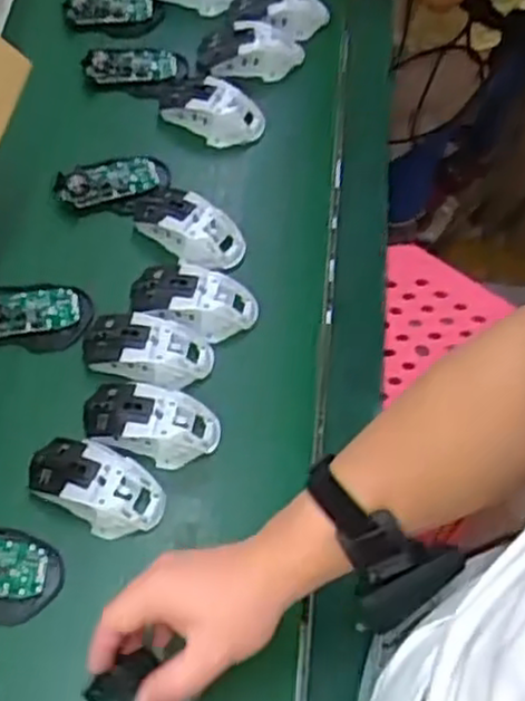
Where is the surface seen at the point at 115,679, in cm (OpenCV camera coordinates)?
(-9.8, 22.0, 51.2)

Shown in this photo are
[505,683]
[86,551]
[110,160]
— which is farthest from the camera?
[110,160]

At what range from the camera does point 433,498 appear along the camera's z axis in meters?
0.479

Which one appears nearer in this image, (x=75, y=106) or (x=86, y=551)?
(x=86, y=551)

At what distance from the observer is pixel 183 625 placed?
472 millimetres

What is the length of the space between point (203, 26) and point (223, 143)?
0.173m

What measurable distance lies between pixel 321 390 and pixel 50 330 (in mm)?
255

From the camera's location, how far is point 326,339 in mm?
778

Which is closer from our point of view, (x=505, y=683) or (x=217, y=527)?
(x=505, y=683)

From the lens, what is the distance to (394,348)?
1.080m

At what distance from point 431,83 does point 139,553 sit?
2.969ft

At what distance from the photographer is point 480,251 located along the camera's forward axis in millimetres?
1846

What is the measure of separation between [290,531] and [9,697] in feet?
0.850

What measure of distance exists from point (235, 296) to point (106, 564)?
10.72 inches

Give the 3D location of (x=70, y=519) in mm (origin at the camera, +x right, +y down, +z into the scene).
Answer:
(-159, 141, 643)

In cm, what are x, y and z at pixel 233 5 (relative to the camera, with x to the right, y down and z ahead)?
(-3.9, -39.3, 97.0)

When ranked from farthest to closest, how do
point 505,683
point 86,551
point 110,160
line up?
point 110,160, point 86,551, point 505,683

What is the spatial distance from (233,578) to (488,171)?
1276 millimetres

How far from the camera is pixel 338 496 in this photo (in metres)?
0.492

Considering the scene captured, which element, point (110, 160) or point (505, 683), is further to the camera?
point (110, 160)

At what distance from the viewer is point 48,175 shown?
821 millimetres

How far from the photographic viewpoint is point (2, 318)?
2.375ft

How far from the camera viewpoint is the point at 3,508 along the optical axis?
64.5 centimetres
